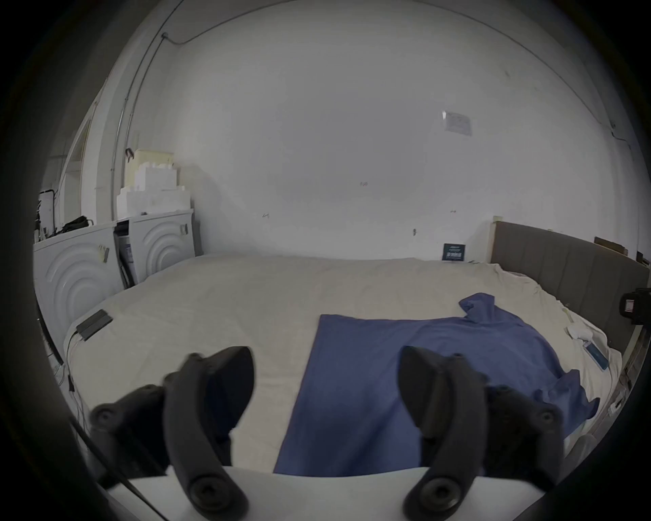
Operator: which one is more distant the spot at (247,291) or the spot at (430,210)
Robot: the spot at (430,210)
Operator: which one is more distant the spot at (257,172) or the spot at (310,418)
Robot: the spot at (257,172)
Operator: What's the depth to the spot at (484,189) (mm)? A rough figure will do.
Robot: 967 millimeters
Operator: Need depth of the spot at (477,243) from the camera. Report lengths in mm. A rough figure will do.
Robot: 1072 millimeters
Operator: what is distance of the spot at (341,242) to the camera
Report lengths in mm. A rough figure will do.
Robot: 1214 millimeters
